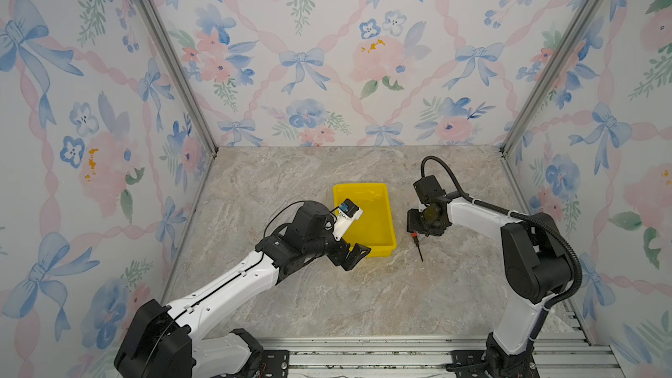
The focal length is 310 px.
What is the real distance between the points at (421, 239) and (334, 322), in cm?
36.8
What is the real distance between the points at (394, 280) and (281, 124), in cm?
69.4
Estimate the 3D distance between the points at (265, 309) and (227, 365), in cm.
25.1
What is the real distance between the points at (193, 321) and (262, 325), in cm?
43.2
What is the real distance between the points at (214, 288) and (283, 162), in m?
0.741
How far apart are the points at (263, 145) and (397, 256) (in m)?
0.692
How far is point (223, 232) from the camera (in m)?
0.994
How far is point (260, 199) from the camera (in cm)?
107.6
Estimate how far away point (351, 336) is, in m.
0.808
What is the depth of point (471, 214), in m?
0.639
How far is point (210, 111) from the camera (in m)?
1.125
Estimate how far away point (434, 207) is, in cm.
73.1
